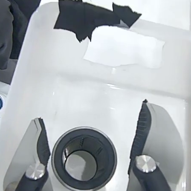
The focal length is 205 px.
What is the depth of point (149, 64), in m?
0.21
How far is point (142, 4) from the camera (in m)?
0.31
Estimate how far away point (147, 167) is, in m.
0.09
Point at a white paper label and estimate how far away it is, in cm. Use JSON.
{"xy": [126, 49], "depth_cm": 19.8}
